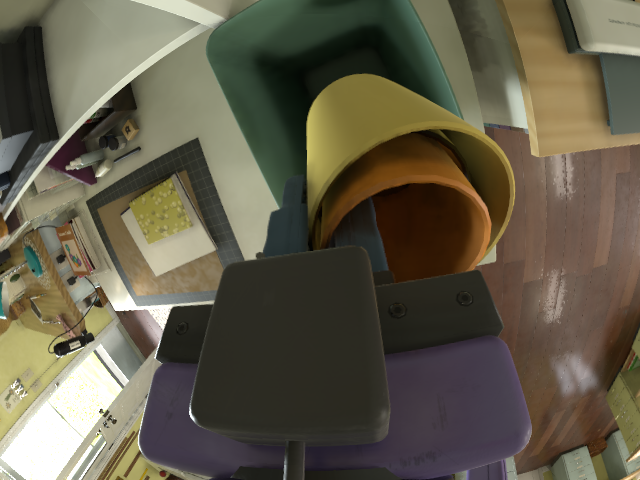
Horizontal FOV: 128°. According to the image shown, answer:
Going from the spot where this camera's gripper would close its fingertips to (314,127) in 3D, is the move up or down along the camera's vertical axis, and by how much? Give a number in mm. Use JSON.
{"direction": "up", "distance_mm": 40}

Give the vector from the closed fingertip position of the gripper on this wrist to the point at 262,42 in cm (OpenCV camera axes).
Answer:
(-8.1, -24.4, 16.8)

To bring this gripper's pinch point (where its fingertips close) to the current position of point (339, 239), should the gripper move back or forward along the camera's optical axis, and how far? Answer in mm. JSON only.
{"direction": "back", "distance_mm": 50}

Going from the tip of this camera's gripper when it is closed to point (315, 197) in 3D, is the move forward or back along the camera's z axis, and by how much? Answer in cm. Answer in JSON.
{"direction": "back", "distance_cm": 4.8}

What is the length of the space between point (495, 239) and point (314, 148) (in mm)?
105

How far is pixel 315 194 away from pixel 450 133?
0.328ft

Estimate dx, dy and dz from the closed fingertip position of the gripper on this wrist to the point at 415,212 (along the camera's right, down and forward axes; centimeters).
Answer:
(5.6, 0.9, 1.4)

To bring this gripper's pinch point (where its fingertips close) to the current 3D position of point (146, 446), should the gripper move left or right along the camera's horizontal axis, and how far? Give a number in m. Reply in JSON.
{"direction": "left", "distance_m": 0.045}

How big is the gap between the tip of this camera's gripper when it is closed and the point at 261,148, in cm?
19.0

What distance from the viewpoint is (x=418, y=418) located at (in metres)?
0.05

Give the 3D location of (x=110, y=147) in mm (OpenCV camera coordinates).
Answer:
(-600, -265, 642)

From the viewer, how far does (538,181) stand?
1.16 metres

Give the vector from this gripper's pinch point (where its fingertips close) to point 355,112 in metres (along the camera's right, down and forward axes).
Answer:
(0.013, -0.031, -0.037)

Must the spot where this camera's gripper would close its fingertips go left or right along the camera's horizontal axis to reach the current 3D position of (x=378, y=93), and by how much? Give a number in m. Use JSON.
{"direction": "right", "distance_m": 0.027}

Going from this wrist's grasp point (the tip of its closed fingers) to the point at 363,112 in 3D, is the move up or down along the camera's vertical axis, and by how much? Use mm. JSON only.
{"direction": "up", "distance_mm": 29}

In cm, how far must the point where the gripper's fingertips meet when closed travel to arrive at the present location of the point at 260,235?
57.8

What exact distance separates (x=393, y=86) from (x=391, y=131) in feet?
0.25

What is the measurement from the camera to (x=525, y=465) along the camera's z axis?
237.7cm

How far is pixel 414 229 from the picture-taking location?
16.2cm

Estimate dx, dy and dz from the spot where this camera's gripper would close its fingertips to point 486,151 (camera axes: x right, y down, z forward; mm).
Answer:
(73, -14, -45)
